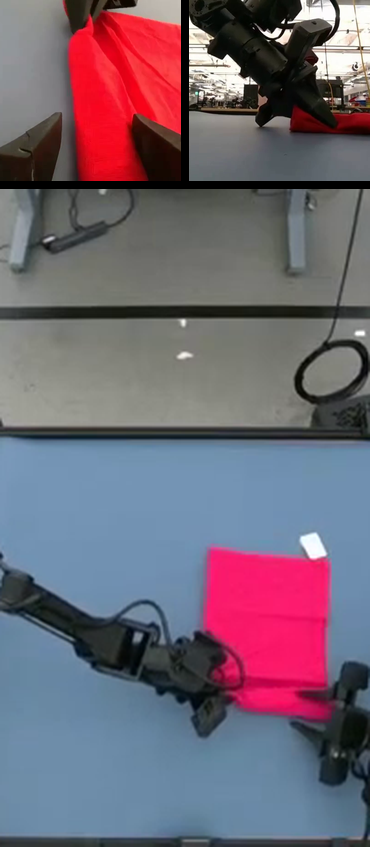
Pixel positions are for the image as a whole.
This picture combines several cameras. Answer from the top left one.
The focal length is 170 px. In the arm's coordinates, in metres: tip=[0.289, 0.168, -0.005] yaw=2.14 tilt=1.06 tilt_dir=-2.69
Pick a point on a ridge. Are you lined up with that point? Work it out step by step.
Ridge: pixel (97, 115)
Where the gripper would land if lowered vertically: (98, 120)
Gap right in the image ≈ 0.000 m
Gap up in the image ≈ 0.004 m
Image right, in the arm's axes = (cos(yaw), sin(yaw)) = (cos(2.14), sin(2.14)) = (-0.539, 0.842)
Image up, in the arm's axes = (-sin(yaw), cos(yaw)) = (-0.842, -0.539)
Move = gap right · image right + gap up · image up = 0.000 · (-0.539, 0.842) + 0.004 · (-0.842, -0.539) = (-0.003, -0.002) m
Target = tip + move = (0.289, 0.168) + (-0.003, -0.002) = (0.286, 0.166) m
Length of the move = √((-0.003)² + (-0.002)²) = 0.004 m
Lined up (within 0.02 m)? 0.004 < 0.02, so yes
